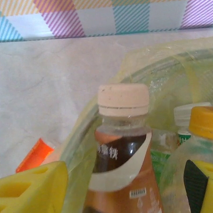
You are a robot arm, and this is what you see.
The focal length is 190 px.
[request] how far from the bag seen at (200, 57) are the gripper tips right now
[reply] Right now, the bag seen at (200, 57) is 9.8 cm from the gripper tips.
